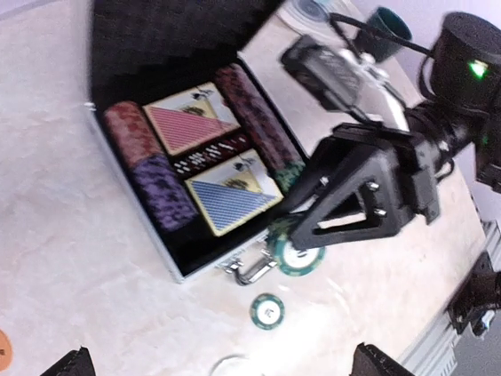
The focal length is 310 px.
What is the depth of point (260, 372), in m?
0.32
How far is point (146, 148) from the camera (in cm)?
29.3
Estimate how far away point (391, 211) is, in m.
0.18
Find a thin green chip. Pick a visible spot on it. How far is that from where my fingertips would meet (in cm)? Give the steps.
Where the fingertips would meet: pixel (221, 369), depth ≈ 9.4 cm
Thin green chip: pixel (266, 308), depth ≈ 33.5 cm
Forward = object depth − fingertip depth = 33.5 − 9.4 = 24.1 cm
Right of the fingertips ≈ 5.3 cm
Down from the fingertips ≈ 5.4 cm
Total distance = √(forward² + right² + down²) = √(24.1² + 5.3² + 5.4²) = 25.3 cm
